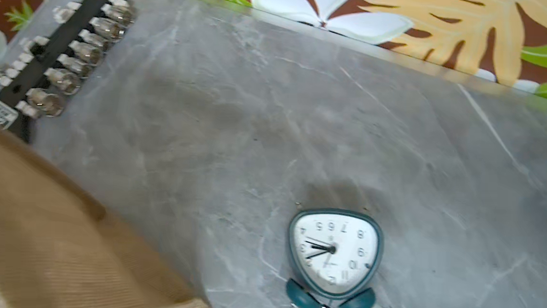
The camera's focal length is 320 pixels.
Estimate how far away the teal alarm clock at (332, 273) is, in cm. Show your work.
True size ≈ 6.9 cm
Endpoints: (294, 272), (372, 275)
Size in the image = √((372 - 294)² + (275 - 272)²) = 78 px
Distance = focal length · true size / size in the image = 320 · 6.9 / 78 = 28.3 cm
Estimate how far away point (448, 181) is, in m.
0.363
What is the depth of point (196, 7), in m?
0.494
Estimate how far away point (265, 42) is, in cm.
45.8
